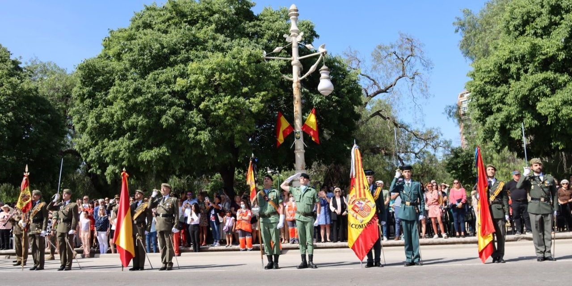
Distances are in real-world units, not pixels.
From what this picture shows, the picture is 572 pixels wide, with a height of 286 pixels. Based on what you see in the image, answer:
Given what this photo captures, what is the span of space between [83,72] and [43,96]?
1101 centimetres

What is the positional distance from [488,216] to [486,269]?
139 centimetres

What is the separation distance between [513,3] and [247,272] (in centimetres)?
2055

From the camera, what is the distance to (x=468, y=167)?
120 feet

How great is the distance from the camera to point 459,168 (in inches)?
1415

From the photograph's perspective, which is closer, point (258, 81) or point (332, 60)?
point (258, 81)

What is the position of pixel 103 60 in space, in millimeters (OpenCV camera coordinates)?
(-8776, -3995, 26906)

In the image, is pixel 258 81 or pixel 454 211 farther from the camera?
pixel 258 81

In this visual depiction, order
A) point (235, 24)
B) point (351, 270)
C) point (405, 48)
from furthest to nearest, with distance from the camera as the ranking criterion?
1. point (405, 48)
2. point (235, 24)
3. point (351, 270)

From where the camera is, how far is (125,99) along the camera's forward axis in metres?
23.0

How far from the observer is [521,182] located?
11.1 m

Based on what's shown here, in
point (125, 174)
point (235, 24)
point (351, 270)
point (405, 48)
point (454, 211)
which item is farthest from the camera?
point (405, 48)

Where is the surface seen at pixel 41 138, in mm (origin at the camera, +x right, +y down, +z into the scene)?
(-13868, -241, 31703)

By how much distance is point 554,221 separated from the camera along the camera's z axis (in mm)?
11688

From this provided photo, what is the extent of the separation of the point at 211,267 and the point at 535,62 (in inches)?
686

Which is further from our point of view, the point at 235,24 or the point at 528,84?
the point at 235,24

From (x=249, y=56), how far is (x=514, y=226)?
11.8 m

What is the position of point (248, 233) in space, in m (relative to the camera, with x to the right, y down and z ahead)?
(-1.11, 2.69, 16.62)

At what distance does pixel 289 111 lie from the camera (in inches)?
1053

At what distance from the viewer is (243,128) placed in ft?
73.9

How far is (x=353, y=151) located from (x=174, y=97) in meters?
13.5

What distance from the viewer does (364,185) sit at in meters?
11.3

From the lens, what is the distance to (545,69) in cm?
2380
